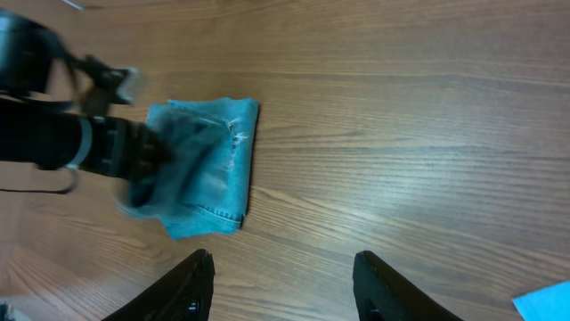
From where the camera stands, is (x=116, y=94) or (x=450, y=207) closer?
(x=116, y=94)

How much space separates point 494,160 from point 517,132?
0.047m

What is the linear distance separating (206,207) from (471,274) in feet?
1.363

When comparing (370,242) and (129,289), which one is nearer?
(370,242)

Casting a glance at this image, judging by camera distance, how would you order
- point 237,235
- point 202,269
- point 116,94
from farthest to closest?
1. point 237,235
2. point 116,94
3. point 202,269

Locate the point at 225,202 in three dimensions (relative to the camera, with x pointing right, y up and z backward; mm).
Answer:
(-98, -76, -503)

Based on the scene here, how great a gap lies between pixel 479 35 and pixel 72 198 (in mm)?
895

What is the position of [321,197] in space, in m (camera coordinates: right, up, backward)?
(0.064, -0.061, -0.467)

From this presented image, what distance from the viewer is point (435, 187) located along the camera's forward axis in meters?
0.406

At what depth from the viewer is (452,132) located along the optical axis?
408 mm

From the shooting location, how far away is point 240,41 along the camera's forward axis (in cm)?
57.7

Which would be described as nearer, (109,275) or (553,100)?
(553,100)

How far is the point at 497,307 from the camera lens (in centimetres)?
36.0

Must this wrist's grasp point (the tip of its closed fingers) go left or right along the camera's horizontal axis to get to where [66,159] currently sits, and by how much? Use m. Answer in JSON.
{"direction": "left", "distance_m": 0.222}

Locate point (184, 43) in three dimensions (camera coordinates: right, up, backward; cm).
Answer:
(-21.5, 25.5, -63.4)

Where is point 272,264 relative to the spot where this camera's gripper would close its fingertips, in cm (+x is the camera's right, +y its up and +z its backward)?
(-1.5, -14.1, -38.7)

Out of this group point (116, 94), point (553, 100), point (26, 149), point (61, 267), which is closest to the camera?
point (26, 149)

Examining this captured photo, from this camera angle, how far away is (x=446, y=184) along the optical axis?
402 mm

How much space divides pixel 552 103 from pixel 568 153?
6.6 centimetres

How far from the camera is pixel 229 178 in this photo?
19.90 inches

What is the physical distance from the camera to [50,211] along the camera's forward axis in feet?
2.395

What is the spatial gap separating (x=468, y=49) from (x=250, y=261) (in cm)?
47.4

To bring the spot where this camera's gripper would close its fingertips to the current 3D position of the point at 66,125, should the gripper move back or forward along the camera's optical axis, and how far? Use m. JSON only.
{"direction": "forward", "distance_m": 0.194}

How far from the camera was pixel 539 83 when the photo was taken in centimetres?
37.7

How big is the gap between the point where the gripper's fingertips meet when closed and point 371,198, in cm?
36.9

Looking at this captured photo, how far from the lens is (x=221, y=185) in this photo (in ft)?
1.678

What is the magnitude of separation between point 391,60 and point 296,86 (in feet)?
0.530
